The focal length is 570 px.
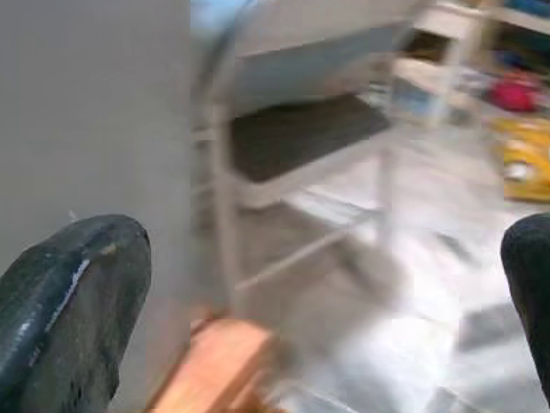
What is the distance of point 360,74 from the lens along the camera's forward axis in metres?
1.01

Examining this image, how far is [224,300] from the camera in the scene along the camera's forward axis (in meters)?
0.91

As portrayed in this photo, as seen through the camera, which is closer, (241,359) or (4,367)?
(4,367)

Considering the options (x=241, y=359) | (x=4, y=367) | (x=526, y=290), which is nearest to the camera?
(x=4, y=367)

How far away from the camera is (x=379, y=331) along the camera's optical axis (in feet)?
3.66

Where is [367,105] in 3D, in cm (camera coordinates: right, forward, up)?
(17.0, 103.7, 18.5)

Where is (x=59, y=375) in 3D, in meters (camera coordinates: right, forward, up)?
(-0.026, 0.067, -0.020)

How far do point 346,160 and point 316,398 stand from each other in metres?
0.41

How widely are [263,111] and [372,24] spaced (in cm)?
22.5

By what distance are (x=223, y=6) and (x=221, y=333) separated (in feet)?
1.52

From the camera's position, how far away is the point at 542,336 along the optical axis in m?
0.09

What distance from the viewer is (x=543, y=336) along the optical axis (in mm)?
87

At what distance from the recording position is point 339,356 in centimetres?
105.9

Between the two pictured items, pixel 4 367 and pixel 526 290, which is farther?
pixel 526 290

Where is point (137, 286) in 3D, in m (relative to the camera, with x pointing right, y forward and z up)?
(-0.023, 0.096, -0.014)

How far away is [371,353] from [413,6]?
626mm

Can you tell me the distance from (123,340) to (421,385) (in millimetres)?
1025

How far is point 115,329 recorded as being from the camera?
0.284 feet

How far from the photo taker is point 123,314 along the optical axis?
90 millimetres

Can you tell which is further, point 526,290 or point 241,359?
point 241,359

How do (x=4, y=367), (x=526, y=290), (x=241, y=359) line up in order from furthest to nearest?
(x=241, y=359) > (x=526, y=290) > (x=4, y=367)

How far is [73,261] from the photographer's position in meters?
0.07
